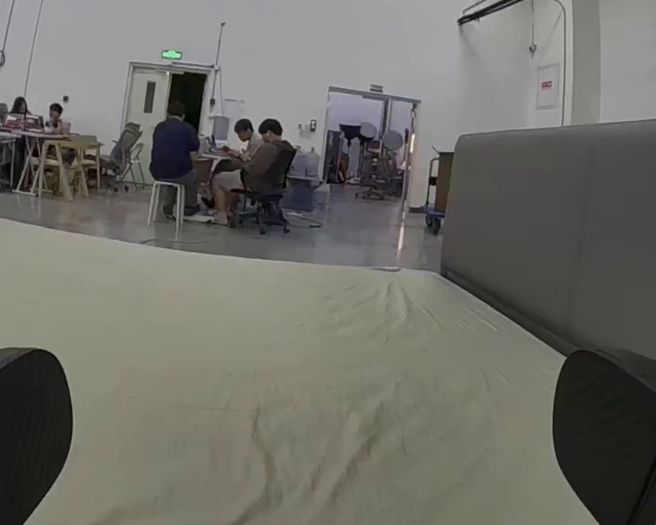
If you stretched a string from the spot at x=453, y=238 straight to the spot at x=321, y=477, how long would it be?
a. 3.33 m
b. 5.73 m
c. 1.13 m
d. 1.94 m
Answer:
c
Please give distance of the spot at x=350, y=339 from the spot at x=376, y=242.
a. 2.36 m
b. 4.07 m
Answer:
b
Can you tell how far the spot at x=571, y=94 is from the camera?
a. 6.38 m
b. 13.21 m
Answer:
a
Identify whichever of the spot at x=620, y=183 and the spot at x=453, y=238 lies farther from the camera.
a. the spot at x=453, y=238
b. the spot at x=620, y=183
Answer:
a
